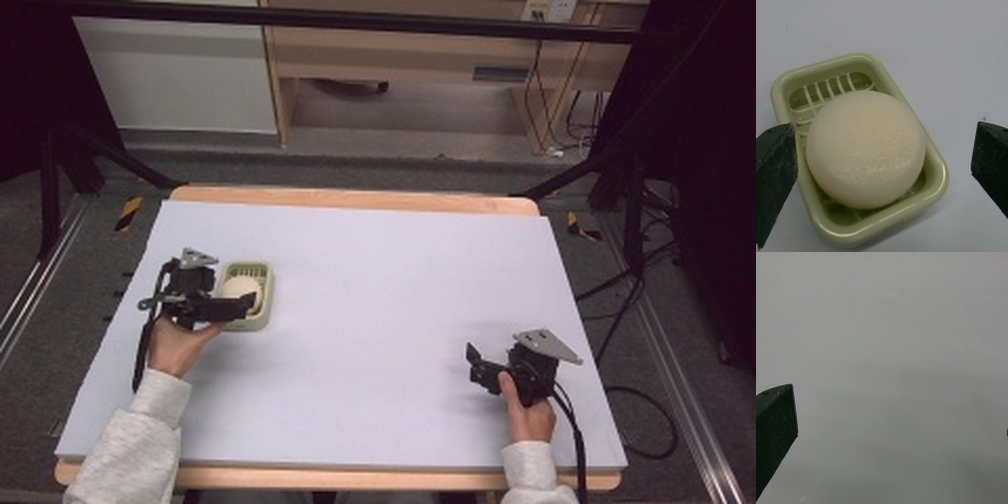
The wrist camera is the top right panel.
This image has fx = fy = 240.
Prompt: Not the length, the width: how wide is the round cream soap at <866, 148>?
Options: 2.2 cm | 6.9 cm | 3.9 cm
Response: 6.9 cm

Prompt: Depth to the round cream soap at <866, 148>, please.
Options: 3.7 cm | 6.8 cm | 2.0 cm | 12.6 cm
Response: 12.6 cm

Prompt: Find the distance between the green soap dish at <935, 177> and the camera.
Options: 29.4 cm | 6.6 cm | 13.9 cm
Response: 13.9 cm

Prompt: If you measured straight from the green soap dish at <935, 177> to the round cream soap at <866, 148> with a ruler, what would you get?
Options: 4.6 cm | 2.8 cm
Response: 4.6 cm

